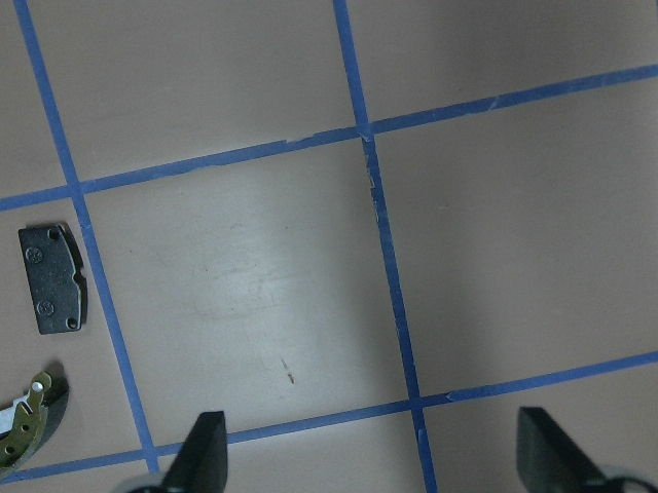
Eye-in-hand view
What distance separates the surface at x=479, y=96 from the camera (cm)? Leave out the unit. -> 38
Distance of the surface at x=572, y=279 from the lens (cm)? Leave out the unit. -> 40
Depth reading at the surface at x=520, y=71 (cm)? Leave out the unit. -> 37
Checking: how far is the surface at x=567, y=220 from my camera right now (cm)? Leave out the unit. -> 39
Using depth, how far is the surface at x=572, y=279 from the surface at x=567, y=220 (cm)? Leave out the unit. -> 5
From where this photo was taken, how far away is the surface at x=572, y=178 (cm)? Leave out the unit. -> 39
